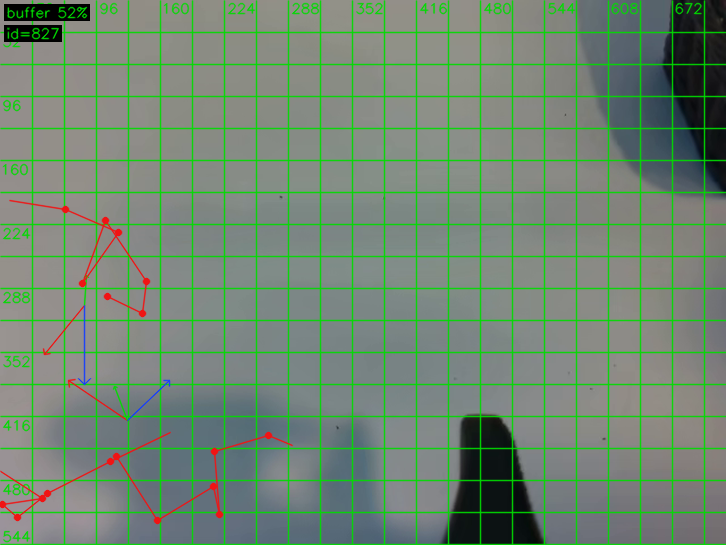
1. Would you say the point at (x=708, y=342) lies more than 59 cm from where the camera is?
no
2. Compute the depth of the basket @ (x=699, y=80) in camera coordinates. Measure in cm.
40.7 cm
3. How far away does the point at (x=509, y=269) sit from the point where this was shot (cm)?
36.3 cm
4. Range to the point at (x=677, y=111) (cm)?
43.3 cm
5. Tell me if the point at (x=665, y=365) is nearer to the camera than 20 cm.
no
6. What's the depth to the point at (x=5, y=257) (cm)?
35.6 cm
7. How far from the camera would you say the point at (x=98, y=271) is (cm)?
35.3 cm
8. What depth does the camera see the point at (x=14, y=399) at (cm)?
31.4 cm
